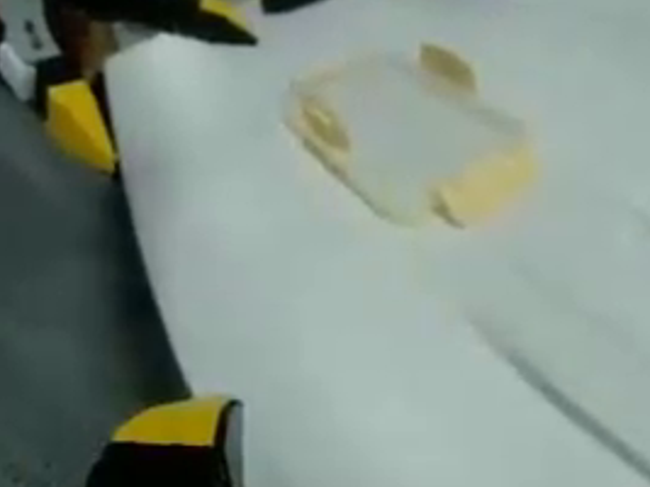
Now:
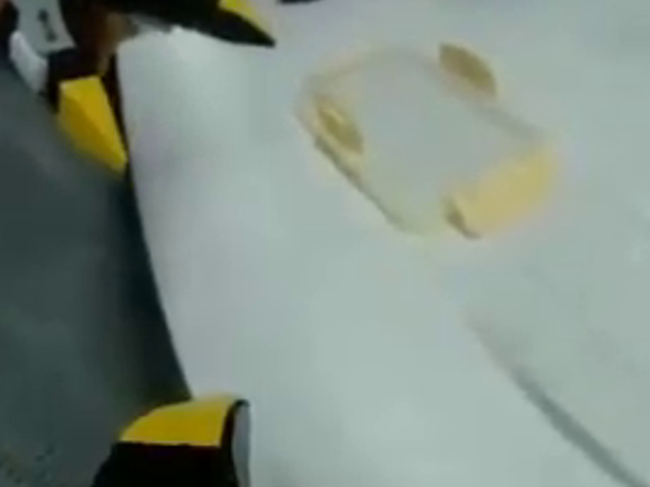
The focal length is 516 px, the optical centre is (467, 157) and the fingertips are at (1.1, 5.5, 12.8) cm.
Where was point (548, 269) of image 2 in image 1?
[536, 255]
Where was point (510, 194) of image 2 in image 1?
[495, 185]
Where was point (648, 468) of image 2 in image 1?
[648, 445]
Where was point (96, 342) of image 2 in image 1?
[92, 343]
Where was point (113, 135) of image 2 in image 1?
[102, 137]
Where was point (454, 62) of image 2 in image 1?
[434, 61]
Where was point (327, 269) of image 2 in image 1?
[317, 262]
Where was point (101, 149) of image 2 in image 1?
[90, 152]
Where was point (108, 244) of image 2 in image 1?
[101, 252]
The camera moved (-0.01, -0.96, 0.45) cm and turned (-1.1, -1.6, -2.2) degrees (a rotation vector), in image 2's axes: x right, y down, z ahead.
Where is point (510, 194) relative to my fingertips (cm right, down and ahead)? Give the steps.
Same point in image 1: (495, 185)
Lens distortion: small
With the camera's turn undone = (495, 185) rotated by (1.1, 1.6, 2.2) degrees = (509, 176)
Shift in y = 176 - 194 = -18 px
Pixels from centre = 176 - 157 = 19 px
Depth = (focal length * move down - pixels from centre * move ahead) / shift = (516 * (-0.96) - 19 * 0.45) / (-18) = (-495.36 - 8.55) / (-18) = -503.91 / (-18) = 28.0 cm
Right of the camera = (x - centre x) * depth / focal length = (510 - 467) * 28.0 / 516 = 2.3 cm
Down from the camera = (y - centre y) * depth / focal length = (194 - 157) * 28.0 / 516 = 2.0 cm
Offset = (right, down, depth) - fingertips = (2.3, 2.0, 28.0) - (1.1, 5.5, 12.8) = (1.2, -3.5, 15.2) cm
Between the fingers? no
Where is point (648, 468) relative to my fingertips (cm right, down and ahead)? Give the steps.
Same point in image 1: (648, 445)
Lens distortion: too large to triangulate
Estimated depth ~ 16.2 cm
Right of the camera ~ 6.9 cm
Down from the camera ~ 11.9 cm
Offset = (right, down, depth) - fingertips = (6.9, 11.9, 16.2) - (1.1, 5.5, 12.8) = (5.8, 6.4, 3.4) cm
Between the fingers? no
